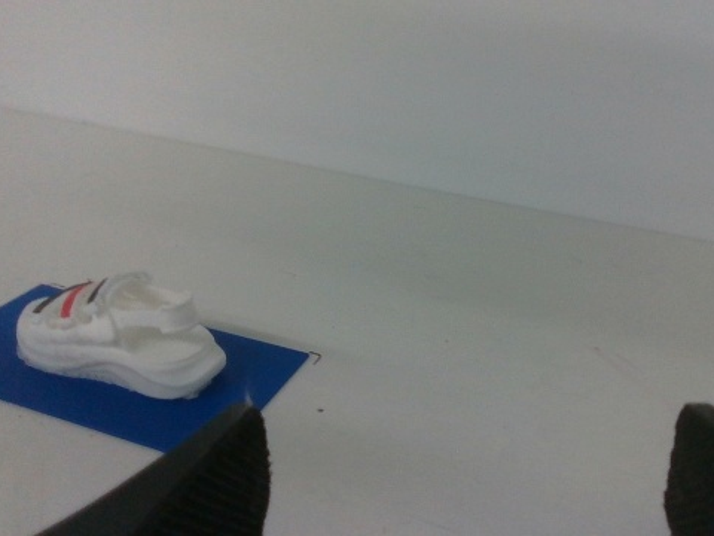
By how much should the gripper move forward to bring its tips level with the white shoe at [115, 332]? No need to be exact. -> 22 cm
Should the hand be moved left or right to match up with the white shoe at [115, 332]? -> left
